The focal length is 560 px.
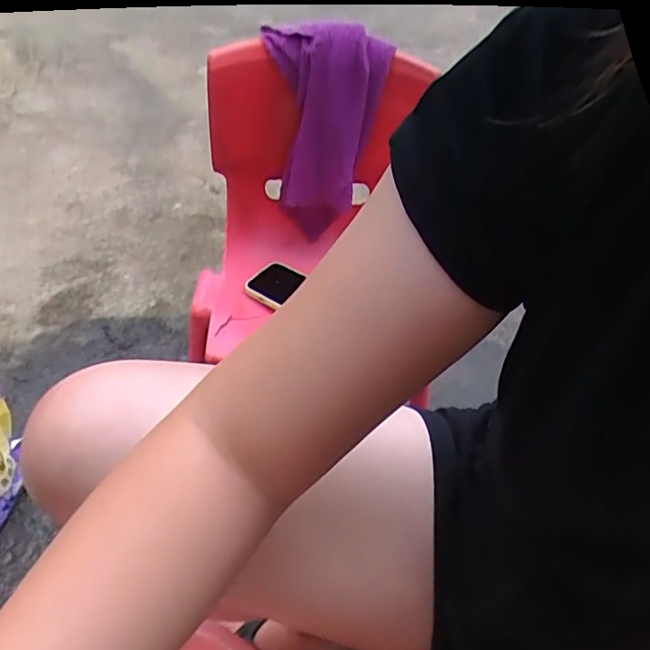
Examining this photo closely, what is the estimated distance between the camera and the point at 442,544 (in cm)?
42.9

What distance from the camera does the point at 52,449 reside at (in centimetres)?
36.7

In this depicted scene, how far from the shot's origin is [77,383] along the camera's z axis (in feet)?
1.301

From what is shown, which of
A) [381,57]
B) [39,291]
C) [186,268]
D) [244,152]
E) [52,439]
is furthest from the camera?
[186,268]

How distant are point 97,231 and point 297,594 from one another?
97.4 cm

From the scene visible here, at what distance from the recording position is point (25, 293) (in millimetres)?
1028

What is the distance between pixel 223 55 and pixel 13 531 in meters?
0.657

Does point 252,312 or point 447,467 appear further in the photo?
point 252,312

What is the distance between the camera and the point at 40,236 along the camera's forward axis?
1139mm

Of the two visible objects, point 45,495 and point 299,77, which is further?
point 299,77

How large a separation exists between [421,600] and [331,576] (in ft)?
0.259

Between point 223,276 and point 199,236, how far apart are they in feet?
1.625

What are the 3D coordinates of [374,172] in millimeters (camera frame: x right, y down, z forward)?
(66, -203, 749)

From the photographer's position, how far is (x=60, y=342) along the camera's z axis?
960 mm

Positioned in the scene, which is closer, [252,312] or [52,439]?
[52,439]

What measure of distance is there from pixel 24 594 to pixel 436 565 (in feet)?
0.969

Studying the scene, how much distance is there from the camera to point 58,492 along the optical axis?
38.0cm

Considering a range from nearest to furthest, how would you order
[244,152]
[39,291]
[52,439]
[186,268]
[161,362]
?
1. [52,439]
2. [161,362]
3. [244,152]
4. [39,291]
5. [186,268]

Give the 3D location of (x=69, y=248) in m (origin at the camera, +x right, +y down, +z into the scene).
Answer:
(-0.508, -0.153, 1.116)

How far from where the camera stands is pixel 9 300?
3.320ft

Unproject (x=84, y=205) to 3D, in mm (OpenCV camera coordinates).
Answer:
(-527, -262, 1229)

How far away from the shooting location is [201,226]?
1221 mm

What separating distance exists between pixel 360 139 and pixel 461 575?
20.05 inches
